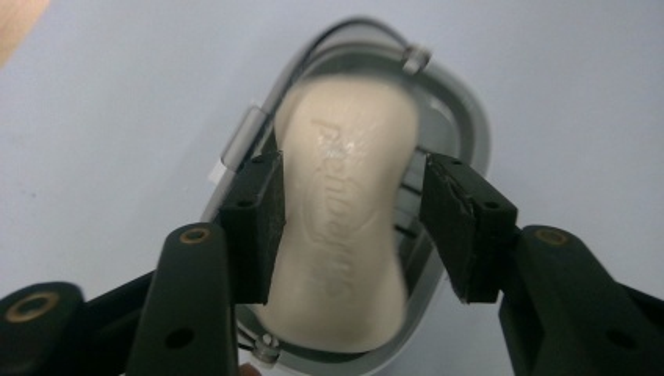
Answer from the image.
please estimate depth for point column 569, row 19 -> I'd say 18.3 cm.
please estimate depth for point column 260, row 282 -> I'd say 7.9 cm.
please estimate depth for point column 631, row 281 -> I'd say 16.8 cm.
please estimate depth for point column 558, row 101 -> I'd say 17.8 cm.
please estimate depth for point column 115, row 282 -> I'd say 16.8 cm.
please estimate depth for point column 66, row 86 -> I'd say 18.1 cm.
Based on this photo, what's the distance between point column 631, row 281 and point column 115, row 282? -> That's roughly 25.7 cm.
